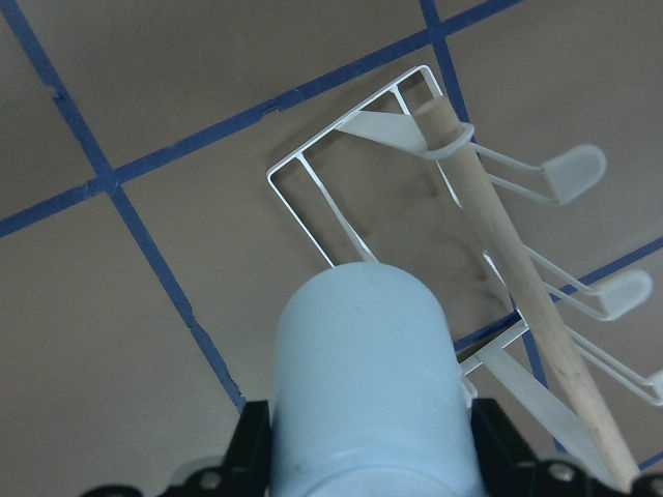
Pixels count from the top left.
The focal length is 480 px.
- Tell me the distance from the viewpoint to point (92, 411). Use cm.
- 35.4 centimeters.
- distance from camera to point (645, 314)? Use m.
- 0.439 meters.
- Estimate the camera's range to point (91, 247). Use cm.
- 32.1 centimeters.
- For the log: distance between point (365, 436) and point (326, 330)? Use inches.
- 1.8 inches.
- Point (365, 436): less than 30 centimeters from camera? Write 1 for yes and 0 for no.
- 1
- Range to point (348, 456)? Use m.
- 0.130 meters.
